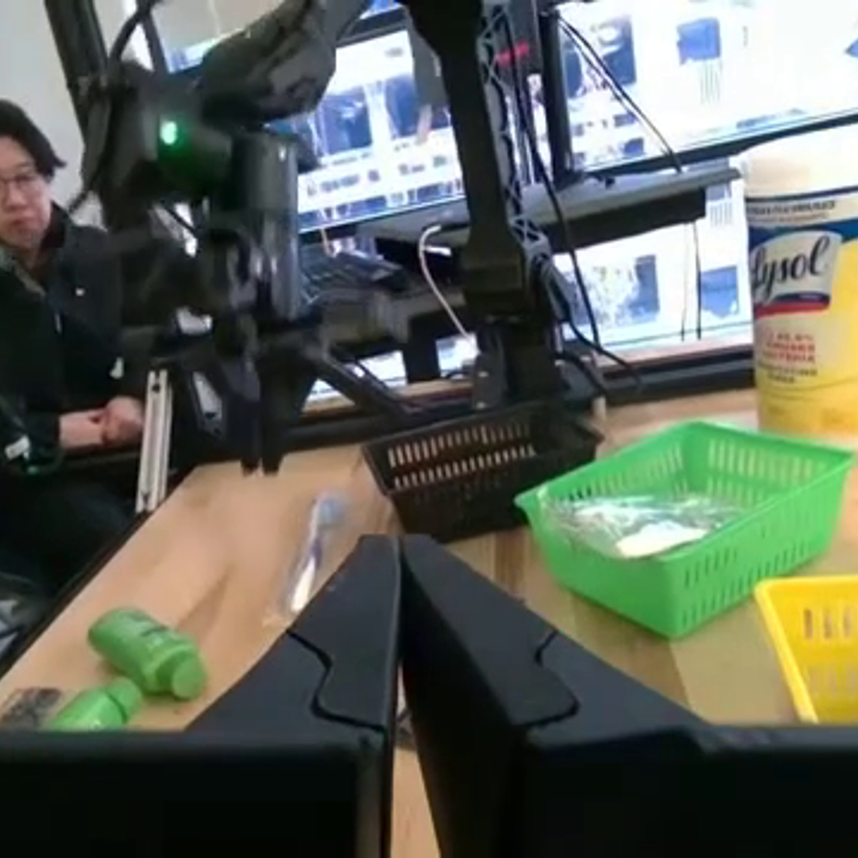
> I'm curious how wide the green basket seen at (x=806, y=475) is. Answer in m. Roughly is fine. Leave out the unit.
0.17
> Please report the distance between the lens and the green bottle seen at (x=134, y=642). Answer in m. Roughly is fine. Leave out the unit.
0.45
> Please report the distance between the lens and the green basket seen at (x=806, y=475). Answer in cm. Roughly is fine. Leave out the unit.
44
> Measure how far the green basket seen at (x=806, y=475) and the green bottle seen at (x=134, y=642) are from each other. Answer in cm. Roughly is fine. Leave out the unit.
40
